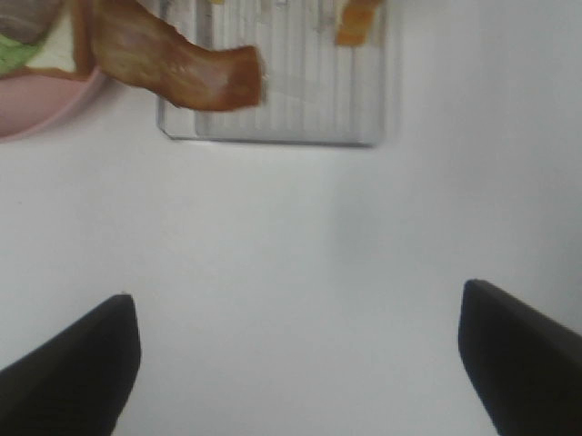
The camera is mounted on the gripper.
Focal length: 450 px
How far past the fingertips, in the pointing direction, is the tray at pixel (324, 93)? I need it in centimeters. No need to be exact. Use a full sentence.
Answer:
Along the tool axis, the tray at pixel (324, 93) sits beyond the tool tip by 21 cm.
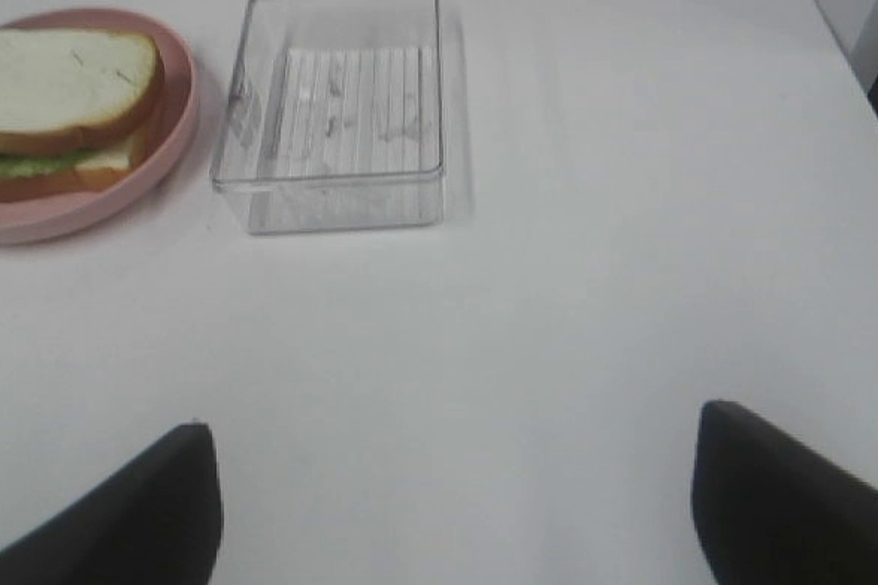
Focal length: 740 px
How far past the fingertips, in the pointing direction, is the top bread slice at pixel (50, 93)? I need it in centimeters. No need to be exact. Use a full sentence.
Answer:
Along the tool axis, the top bread slice at pixel (50, 93) sits beyond the tool tip by 37 cm.
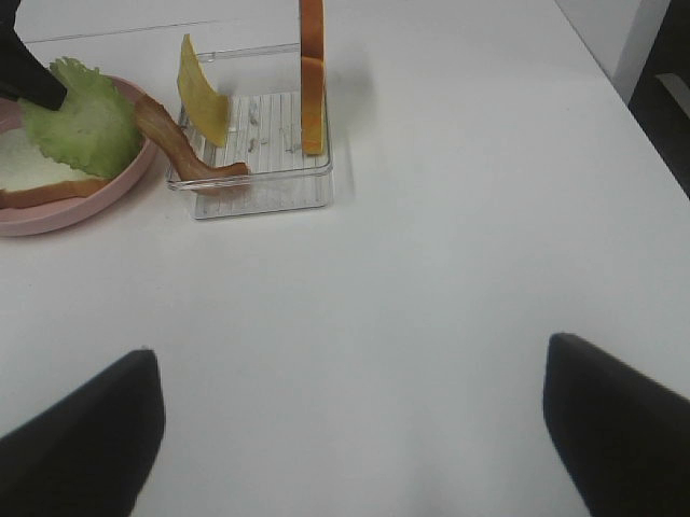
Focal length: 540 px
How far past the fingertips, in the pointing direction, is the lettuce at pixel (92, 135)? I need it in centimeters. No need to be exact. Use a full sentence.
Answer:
Along the tool axis, the lettuce at pixel (92, 135) sits beyond the tool tip by 37 cm.
